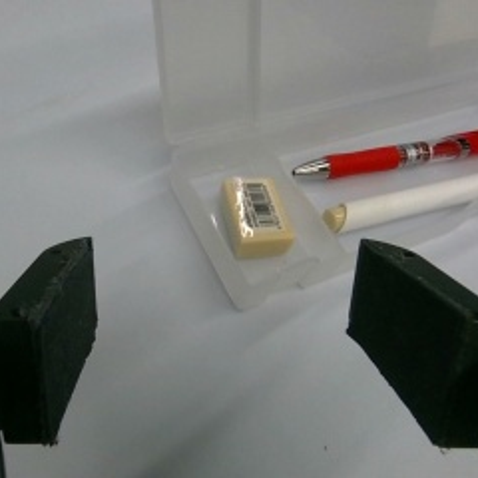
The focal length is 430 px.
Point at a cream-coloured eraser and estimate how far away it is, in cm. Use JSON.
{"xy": [261, 234], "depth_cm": 16.9}
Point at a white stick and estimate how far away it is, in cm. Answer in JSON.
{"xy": [365, 214], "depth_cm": 18.4}
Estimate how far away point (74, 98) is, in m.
0.226
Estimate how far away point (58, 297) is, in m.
0.077
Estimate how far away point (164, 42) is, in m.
0.161
